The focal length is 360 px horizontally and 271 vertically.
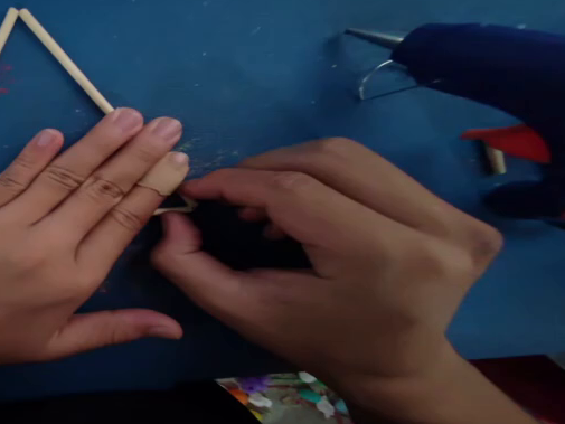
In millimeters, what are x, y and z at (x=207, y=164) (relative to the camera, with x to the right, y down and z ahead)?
(-28, -30, 187)

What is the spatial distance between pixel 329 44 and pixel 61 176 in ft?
0.46

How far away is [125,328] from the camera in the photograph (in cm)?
15.3

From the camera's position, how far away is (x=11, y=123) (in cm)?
13.3

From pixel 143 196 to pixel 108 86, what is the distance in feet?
0.22

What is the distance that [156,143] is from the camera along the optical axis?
158 mm

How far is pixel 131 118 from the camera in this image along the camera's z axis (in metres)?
0.15

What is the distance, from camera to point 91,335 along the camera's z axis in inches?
5.76

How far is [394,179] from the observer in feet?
0.53

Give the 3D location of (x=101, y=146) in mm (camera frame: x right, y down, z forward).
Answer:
(-64, -38, 144)

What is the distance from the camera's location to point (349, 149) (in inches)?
6.34

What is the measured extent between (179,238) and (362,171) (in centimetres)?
6.9

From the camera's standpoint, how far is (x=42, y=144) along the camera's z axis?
13.2cm

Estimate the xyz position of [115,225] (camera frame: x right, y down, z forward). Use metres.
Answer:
(-0.059, 0.008, 0.148)

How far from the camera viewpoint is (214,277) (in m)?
0.16

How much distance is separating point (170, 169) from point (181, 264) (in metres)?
0.06
